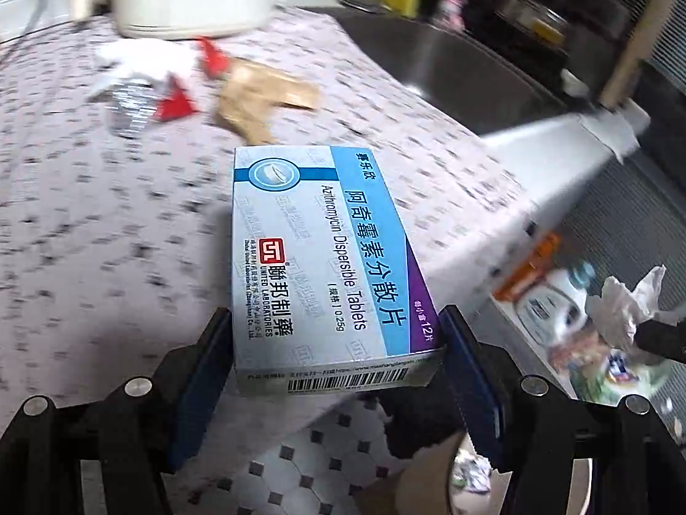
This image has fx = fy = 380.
> Using the foil blister as the baseline, is the blue-and-white medicine box located at (323, 252) farther from the camera or closer to it?
closer
> Does the blue-and-white medicine box located at (323, 252) measure less than 3 cm in width? Answer yes or no.
no
> The blue-and-white medicine box located at (323, 252) remains still. In the picture, must the foil blister travel down or up to get to it?
down
> Someone wants to drag the foil blister to the blue-and-white medicine box located at (323, 252). Do they drag it right or left in the picture?
right
